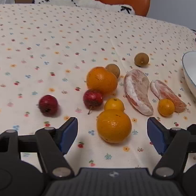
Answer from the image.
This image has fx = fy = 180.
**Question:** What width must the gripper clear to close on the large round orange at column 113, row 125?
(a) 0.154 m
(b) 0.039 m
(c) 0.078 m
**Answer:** b

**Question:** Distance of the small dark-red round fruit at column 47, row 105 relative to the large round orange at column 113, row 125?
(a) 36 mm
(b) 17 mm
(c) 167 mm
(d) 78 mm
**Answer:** d

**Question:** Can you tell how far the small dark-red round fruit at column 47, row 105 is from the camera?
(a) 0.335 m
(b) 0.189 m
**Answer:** b

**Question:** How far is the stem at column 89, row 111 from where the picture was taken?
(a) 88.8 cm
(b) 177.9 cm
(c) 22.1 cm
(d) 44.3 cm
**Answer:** c

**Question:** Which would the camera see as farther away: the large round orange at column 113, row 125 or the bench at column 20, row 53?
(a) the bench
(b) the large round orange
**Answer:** a

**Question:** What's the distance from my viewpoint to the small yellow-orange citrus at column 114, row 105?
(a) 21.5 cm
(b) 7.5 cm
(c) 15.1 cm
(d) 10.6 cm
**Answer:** a

